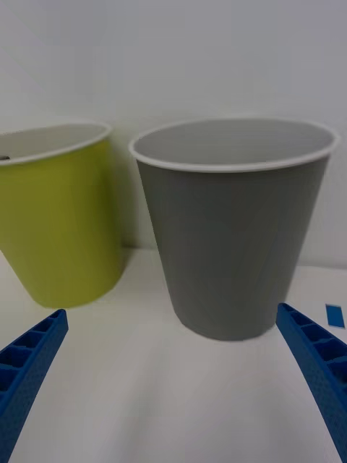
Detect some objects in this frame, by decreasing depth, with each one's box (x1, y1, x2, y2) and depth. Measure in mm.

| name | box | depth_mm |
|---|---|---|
| green paper cup | [0, 123, 121, 307] | 349 |
| gray paper cup | [129, 119, 338, 340] | 237 |

